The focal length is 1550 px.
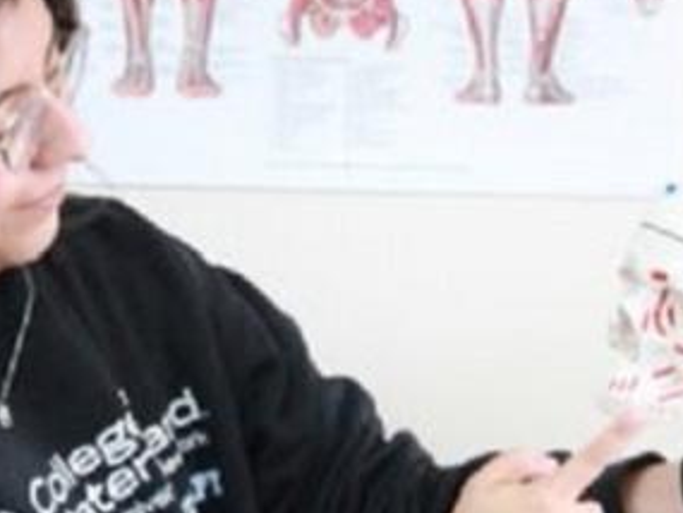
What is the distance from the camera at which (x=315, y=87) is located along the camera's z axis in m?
1.02

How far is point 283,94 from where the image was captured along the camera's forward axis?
102 centimetres

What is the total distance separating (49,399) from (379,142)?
308 mm

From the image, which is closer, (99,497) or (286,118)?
(99,497)

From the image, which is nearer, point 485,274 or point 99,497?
point 99,497

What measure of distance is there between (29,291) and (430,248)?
0.30 metres

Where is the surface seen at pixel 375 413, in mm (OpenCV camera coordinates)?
(21, 100, 993)

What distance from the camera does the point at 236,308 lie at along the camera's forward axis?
940 mm

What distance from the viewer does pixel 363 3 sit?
102 cm

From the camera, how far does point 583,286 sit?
1061mm

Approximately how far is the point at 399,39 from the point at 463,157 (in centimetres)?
9

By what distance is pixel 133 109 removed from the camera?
1023mm

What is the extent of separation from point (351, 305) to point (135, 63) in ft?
0.72

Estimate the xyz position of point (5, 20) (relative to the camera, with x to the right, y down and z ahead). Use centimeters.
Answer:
(-16, -11, 72)

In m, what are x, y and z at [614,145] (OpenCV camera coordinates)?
(0.18, -0.07, 1.04)

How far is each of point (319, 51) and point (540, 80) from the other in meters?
0.15

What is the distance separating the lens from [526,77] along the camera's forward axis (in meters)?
1.03

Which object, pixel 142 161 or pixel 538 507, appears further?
pixel 142 161

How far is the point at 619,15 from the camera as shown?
3.36ft

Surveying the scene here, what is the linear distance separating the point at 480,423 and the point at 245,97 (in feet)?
0.91

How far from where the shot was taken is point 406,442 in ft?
3.14
